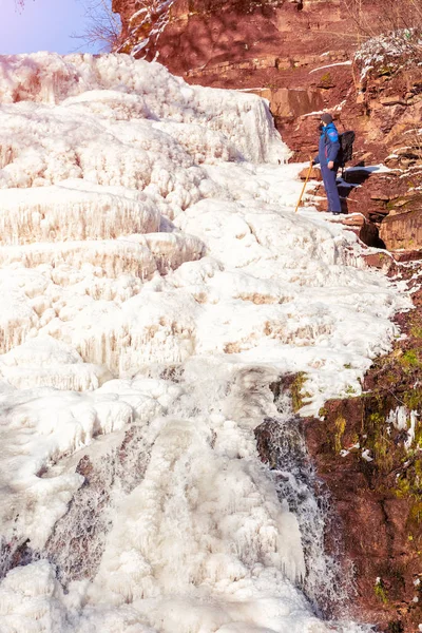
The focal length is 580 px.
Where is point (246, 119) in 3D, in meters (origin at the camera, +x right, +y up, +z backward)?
(0.85, 4.71, -13.84)

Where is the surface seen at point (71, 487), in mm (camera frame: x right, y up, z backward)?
(-1249, -1532, -5164)

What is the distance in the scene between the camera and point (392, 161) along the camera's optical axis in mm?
11922

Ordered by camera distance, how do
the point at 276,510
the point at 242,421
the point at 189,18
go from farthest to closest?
the point at 189,18 > the point at 242,421 > the point at 276,510

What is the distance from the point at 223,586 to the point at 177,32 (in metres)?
17.1

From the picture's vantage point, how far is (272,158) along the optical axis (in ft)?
45.6

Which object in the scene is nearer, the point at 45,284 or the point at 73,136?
the point at 45,284

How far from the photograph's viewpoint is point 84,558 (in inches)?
188

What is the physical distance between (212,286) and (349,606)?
4856 millimetres

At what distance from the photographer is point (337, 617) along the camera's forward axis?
468 centimetres

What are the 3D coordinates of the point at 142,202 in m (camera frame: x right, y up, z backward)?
(-1.05, 1.77, -8.93)

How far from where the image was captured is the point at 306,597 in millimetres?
4680

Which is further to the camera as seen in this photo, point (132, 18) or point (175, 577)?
point (132, 18)

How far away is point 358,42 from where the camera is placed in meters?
14.5

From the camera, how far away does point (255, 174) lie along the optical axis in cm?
1279

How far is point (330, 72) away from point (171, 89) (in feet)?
14.1

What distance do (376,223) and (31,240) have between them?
6348 mm

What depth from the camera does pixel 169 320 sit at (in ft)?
24.6

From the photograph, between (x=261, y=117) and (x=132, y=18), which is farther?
(x=132, y=18)

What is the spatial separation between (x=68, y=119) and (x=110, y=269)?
163 inches

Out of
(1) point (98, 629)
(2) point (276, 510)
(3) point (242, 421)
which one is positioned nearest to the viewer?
(1) point (98, 629)

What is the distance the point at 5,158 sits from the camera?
31.1 ft

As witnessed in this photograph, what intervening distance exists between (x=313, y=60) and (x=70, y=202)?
10.2m
